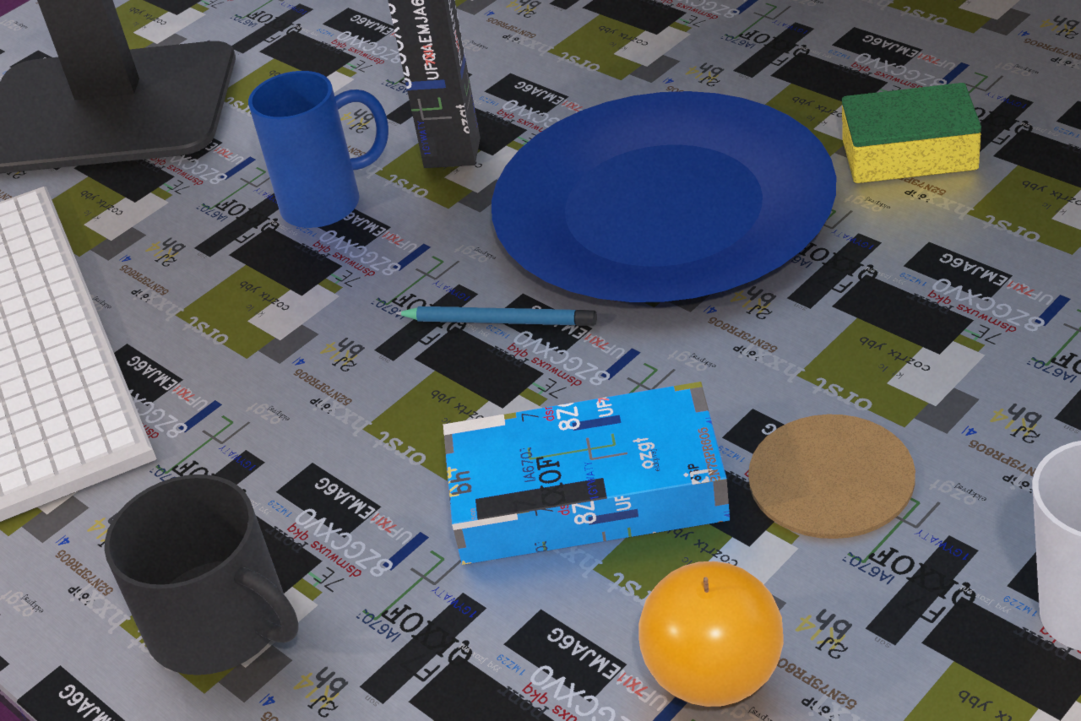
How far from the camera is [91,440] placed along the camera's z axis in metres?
1.162

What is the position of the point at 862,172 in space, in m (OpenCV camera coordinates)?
(0.245, -0.143, 1.279)

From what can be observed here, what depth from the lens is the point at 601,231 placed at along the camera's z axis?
127.8cm

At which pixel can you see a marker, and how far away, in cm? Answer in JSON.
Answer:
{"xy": [502, 315], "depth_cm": 121.2}

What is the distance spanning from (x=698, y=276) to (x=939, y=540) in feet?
0.942

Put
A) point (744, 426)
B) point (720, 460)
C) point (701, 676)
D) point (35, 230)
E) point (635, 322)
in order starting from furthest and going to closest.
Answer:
point (35, 230) → point (635, 322) → point (744, 426) → point (720, 460) → point (701, 676)

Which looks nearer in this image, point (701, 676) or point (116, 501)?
point (701, 676)

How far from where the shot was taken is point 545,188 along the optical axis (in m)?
1.318

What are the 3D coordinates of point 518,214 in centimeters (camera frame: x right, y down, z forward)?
(-1.7, -11.2, 129.1)

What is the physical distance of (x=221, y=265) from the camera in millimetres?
1314

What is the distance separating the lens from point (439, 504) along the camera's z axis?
109.6 cm

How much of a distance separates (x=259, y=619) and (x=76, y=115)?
64.9 centimetres

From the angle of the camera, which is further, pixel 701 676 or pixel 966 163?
pixel 966 163

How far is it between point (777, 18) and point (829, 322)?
0.405m

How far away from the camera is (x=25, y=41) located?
1.613m

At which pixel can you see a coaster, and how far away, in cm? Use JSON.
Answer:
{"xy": [832, 476], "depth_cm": 106.5}

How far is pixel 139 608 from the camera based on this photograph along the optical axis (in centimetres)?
98.6

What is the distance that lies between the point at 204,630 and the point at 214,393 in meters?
0.256

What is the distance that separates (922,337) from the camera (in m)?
1.154
